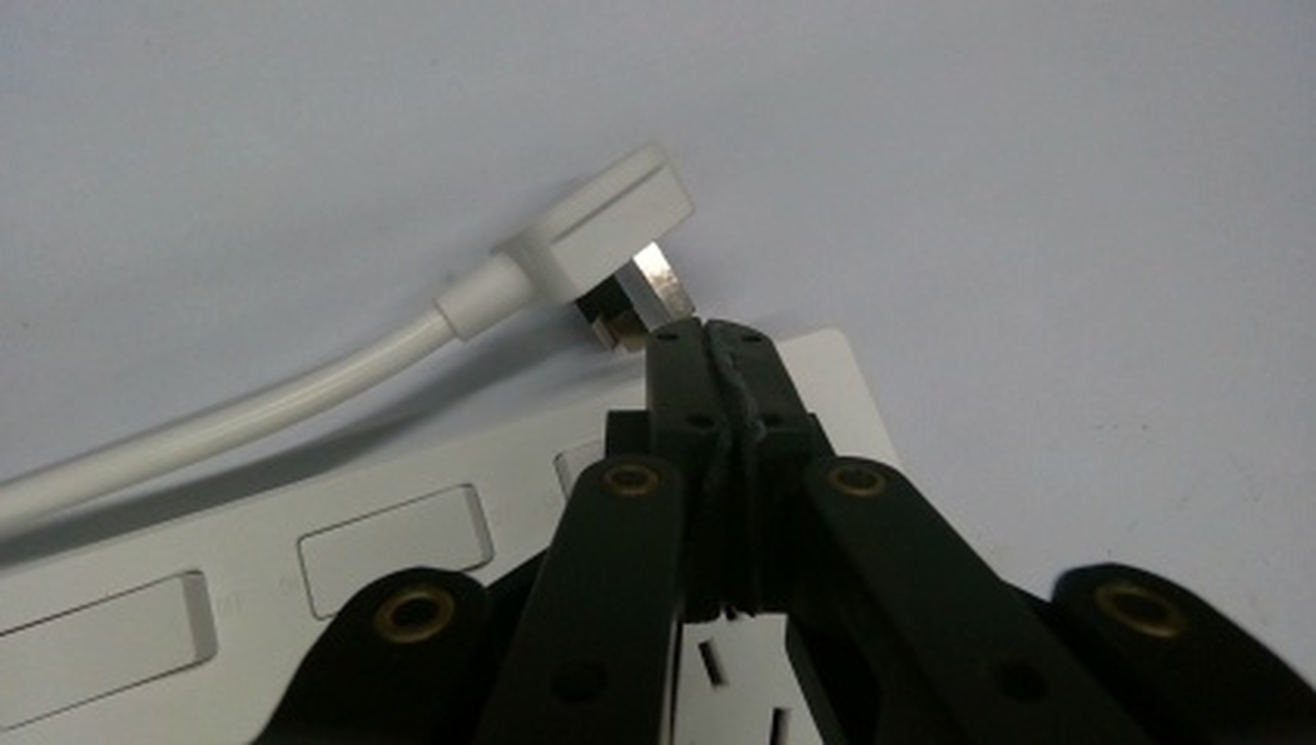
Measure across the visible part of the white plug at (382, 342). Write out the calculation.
Actual size ≈ 12.6 cm
Edges: (60, 511), (682, 186)
Size in the image = √((682 − 60)² + (511 − 186)²) = 702 px
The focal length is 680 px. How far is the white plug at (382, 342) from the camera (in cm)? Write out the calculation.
Distance from the camera = focal length × actual size / size in the image = 680 × 12.6 / 702 = 12.2 cm
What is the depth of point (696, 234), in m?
0.164
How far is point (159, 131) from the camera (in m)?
0.152
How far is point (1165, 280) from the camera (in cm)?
18.1
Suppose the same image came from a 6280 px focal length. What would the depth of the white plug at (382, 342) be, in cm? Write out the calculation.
Distance from the camera = focal length × actual size / size in the image = 6280 × 12.6 / 702 = 112.7 cm
